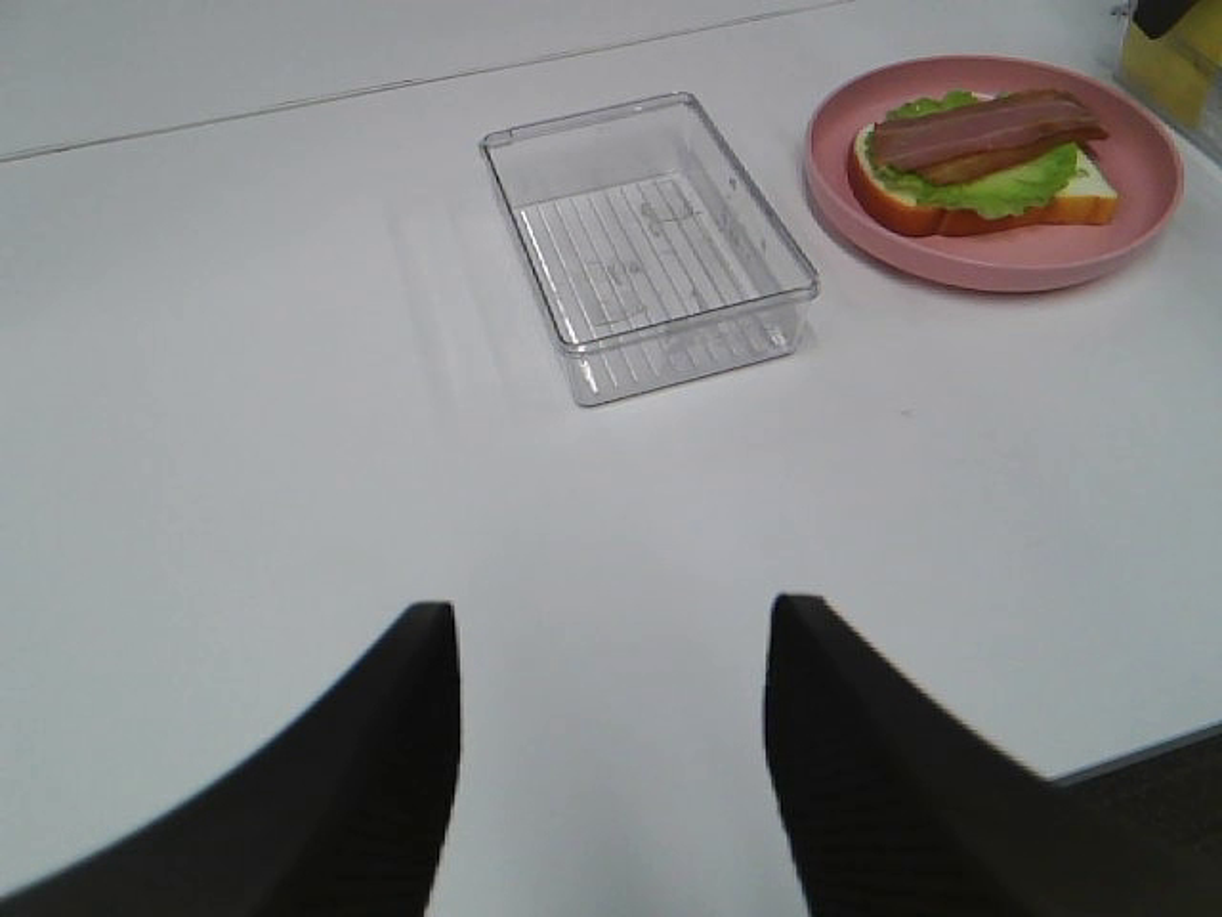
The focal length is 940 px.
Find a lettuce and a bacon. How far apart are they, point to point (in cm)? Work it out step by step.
Lettuce: at (1024, 186), depth ≈ 53.4 cm
Bacon: at (961, 144), depth ≈ 54.6 cm
Gap across the image ≈ 4.1 cm
Depth gap = 54.6 − 53.4 = 1.2 cm
Straight-line distance = √(gap across the image² + depth gap²) = √(4.1² + 1.2²) = 4.3 cm
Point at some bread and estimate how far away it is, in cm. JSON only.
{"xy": [1089, 199], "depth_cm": 53.0}
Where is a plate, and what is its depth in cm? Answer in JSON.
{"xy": [1028, 258], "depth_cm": 52.6}
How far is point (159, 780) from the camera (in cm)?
36.3
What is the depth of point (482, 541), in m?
0.427
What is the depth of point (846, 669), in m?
0.096
